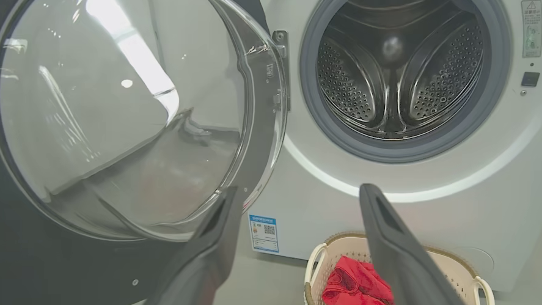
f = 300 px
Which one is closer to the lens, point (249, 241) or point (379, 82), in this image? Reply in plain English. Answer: The closer one is point (379, 82).
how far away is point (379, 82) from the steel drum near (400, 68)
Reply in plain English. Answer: About 1.7 in.
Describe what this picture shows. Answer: A gripper's two dark fingers reach toward an open front-loading washing machine with an empty metal drum, with red fabric in a light-coloured basket below it.
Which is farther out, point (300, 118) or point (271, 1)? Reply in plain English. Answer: That's point (300, 118).
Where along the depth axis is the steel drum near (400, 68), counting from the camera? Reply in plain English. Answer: Estimated at 20.4 in.
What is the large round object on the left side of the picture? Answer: It is the open, see-through door of a front-loading machine.
